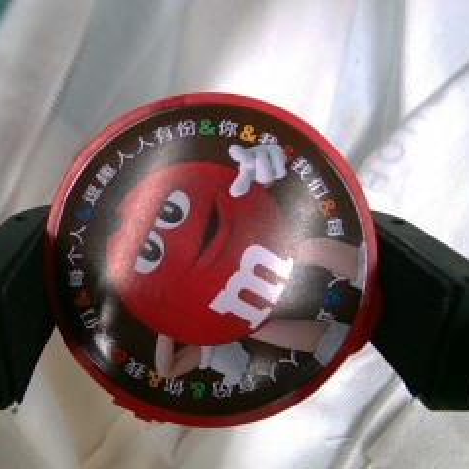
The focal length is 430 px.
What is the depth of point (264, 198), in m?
0.07
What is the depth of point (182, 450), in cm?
14.8
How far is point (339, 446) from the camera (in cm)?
15.1
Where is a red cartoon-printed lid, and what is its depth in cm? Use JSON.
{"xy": [212, 241], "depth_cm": 7.4}
